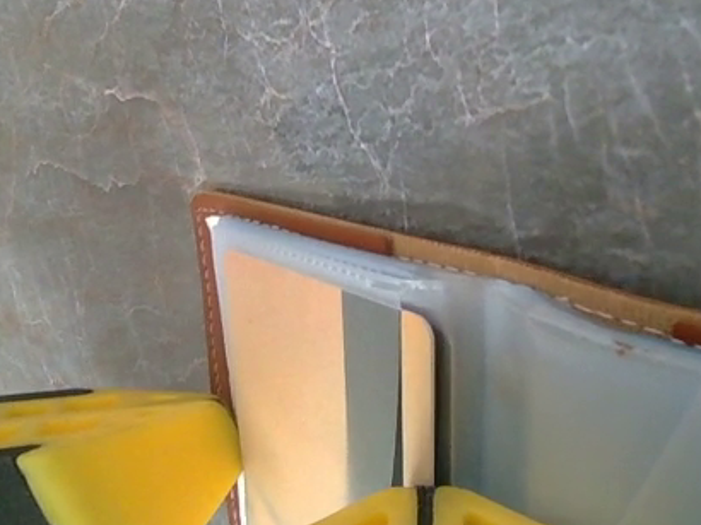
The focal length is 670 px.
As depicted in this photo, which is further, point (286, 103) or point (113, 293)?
point (113, 293)

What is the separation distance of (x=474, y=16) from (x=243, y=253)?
0.209 feet

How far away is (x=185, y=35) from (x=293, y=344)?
6.2 cm

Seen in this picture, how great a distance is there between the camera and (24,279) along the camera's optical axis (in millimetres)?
248

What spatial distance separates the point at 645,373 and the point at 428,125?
44 millimetres

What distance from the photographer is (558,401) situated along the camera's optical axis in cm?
7.6

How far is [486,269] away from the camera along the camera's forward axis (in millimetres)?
87

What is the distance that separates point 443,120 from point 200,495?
0.279ft

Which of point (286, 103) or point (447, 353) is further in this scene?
point (286, 103)

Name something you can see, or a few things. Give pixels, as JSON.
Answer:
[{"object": "clear sleeve", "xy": [696, 447]}]

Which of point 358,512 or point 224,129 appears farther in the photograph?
point 224,129

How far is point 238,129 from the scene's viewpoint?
0.125 metres

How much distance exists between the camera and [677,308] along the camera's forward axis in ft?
0.224

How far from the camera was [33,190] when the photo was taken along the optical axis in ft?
0.710

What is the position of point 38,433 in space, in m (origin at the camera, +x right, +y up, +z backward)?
(-0.054, -0.030, -0.123)

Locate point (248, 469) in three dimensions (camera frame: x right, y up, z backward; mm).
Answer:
(-21, -43, -140)

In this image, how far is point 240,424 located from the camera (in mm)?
138

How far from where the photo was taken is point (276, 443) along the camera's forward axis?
5.05 inches
